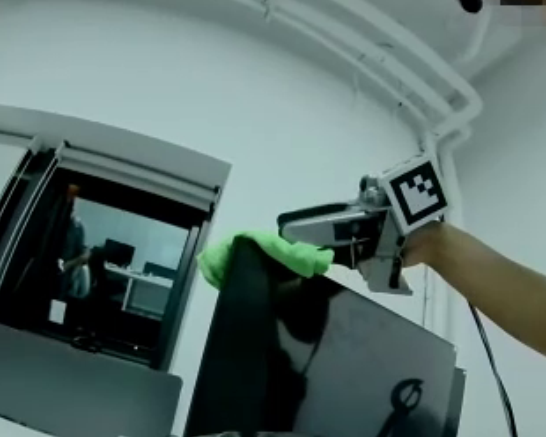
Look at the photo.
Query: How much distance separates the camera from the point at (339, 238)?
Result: 31.0 cm
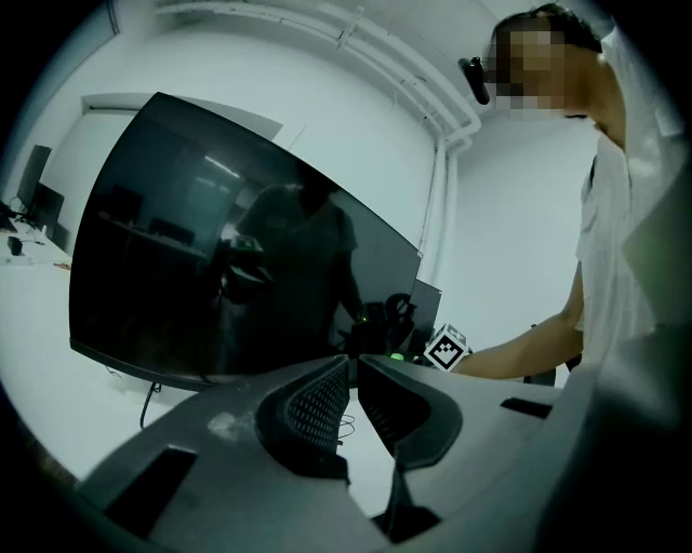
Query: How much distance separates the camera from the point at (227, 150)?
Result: 14.2 cm
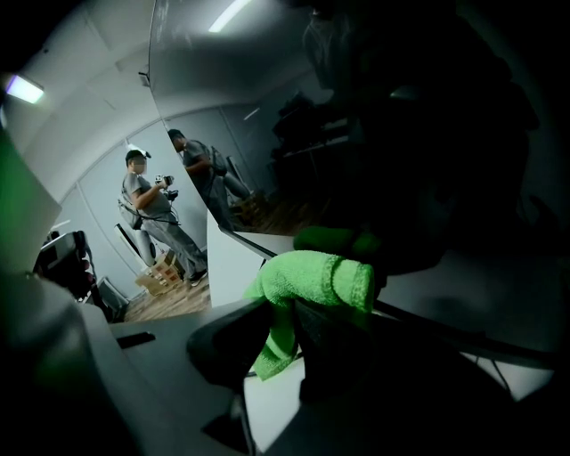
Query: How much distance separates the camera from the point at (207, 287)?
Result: 139.7 cm
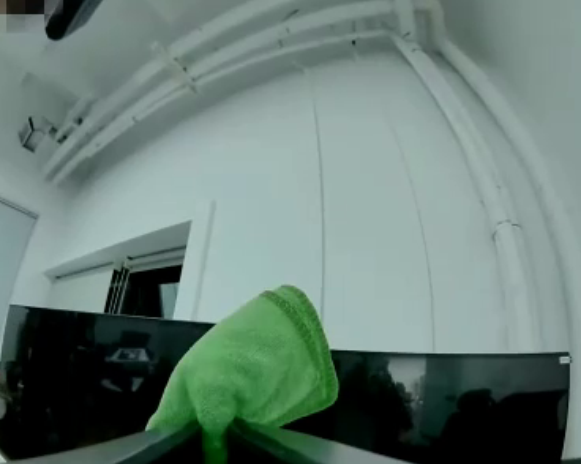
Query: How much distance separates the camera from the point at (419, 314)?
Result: 61.2 cm
